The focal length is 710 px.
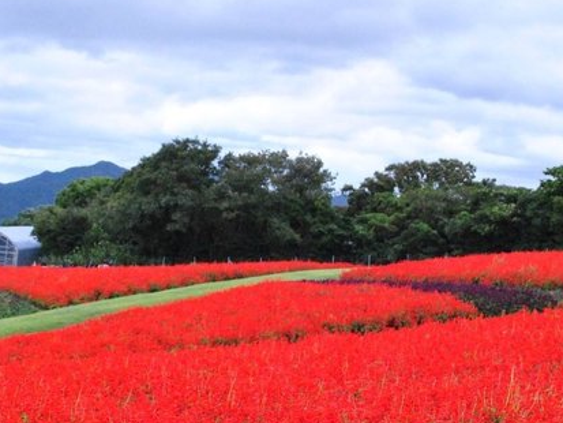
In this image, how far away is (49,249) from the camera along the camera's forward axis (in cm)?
5071

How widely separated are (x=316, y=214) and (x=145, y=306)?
3372 cm

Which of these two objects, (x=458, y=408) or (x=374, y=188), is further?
(x=374, y=188)

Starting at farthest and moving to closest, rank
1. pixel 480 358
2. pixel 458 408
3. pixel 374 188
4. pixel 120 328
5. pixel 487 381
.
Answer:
pixel 374 188 > pixel 120 328 > pixel 480 358 > pixel 487 381 > pixel 458 408

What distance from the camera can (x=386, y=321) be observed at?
1338 centimetres

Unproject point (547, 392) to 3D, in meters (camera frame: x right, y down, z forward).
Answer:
(2.33, 1.60, 6.47)

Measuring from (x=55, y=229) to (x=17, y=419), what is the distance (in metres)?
46.6

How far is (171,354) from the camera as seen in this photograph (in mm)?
9255

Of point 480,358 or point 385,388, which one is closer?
point 385,388

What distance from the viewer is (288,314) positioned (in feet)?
43.3

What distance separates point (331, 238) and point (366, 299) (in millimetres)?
34460

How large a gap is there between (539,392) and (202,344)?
6.03 meters

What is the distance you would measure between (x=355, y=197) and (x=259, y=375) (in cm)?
5031

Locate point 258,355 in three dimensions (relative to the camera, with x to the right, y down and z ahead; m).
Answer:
(-0.30, 1.79, 8.82)

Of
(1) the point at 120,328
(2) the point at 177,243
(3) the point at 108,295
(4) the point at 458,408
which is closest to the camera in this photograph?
(4) the point at 458,408

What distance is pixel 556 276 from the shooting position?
1785 cm

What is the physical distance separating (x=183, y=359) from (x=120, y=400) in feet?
7.59

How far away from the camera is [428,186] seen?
57770 mm

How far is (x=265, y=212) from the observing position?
140ft

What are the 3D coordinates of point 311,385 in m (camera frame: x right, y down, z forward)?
(0.28, 1.67, 6.83)

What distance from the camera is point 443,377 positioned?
7.13 meters

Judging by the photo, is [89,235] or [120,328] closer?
[120,328]

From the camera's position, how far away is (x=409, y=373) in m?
7.65
